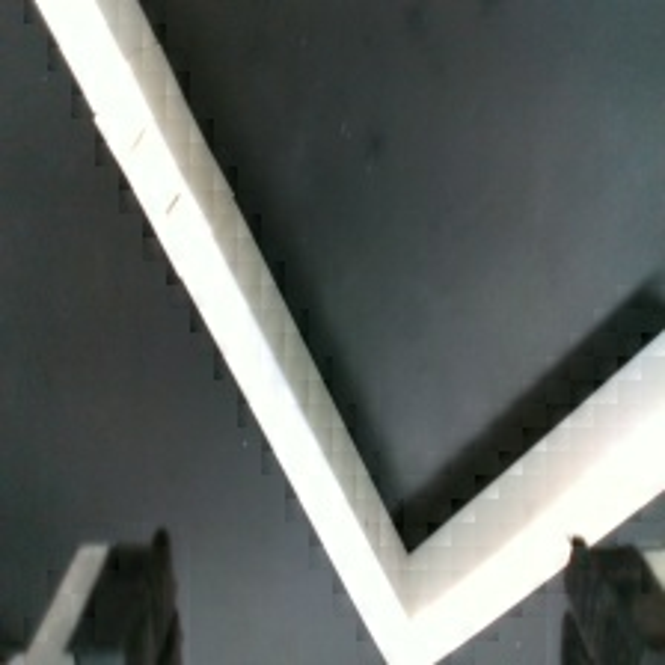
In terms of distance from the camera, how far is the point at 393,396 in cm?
24.9

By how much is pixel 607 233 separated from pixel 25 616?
38.4 centimetres

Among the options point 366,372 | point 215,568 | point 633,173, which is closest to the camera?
point 633,173

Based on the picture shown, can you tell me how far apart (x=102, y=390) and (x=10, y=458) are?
2.99 inches

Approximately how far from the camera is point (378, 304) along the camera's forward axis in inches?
9.32

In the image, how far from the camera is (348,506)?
9.13 inches

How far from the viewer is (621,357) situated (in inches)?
8.99

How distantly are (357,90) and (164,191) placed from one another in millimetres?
88

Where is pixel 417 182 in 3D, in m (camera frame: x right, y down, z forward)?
(0.037, -0.038, 0.219)

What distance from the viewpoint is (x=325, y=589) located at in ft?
0.947

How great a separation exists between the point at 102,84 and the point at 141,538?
0.552ft

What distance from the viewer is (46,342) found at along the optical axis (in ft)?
0.878

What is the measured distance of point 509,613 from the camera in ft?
0.905

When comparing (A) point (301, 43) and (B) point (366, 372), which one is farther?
(B) point (366, 372)

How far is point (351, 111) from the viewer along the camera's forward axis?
0.703 ft

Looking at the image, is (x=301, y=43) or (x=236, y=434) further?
(x=236, y=434)

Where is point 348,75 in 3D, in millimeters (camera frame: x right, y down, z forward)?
(5, -64, 210)

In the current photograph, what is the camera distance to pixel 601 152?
206 mm

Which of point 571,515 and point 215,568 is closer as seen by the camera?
point 571,515

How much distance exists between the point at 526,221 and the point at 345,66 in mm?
92

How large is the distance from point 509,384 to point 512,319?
21 mm

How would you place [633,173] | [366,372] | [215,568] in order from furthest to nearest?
1. [215,568]
2. [366,372]
3. [633,173]

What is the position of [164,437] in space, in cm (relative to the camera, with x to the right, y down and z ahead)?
(-10.1, 3.6, 27.4)
